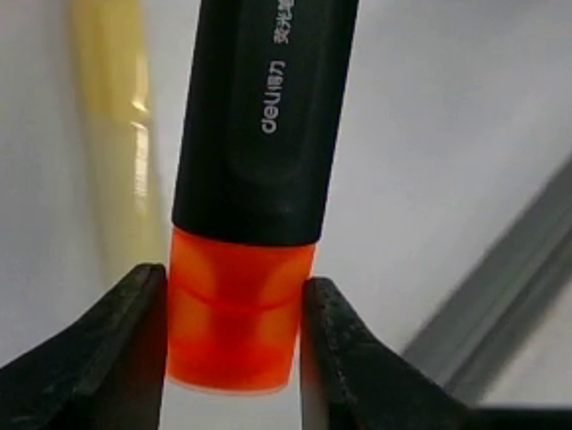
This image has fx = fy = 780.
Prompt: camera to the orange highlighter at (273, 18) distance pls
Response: Maybe 12.6cm.

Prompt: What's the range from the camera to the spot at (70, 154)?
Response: Roughly 26.2cm.

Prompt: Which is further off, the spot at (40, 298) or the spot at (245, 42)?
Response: The spot at (40, 298) is farther.

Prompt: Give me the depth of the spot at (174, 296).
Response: I'd estimate 14.4cm.

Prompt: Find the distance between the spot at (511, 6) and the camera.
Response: Somewhere near 39.7cm.

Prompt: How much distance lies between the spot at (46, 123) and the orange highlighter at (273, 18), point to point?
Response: Straight line: 15.1cm.

